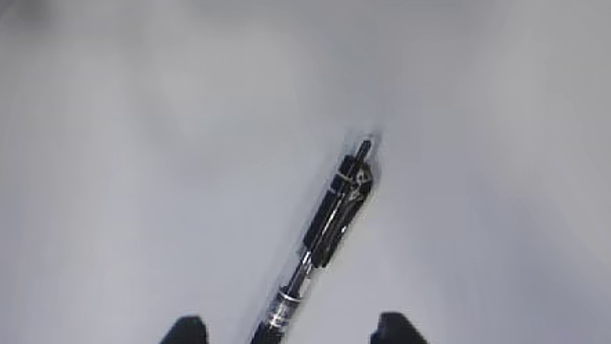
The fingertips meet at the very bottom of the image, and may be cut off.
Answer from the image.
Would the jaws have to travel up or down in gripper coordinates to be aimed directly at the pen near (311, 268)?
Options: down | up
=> down
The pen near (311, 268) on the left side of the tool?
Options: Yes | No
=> No
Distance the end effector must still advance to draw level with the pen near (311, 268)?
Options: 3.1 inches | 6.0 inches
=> 6.0 inches
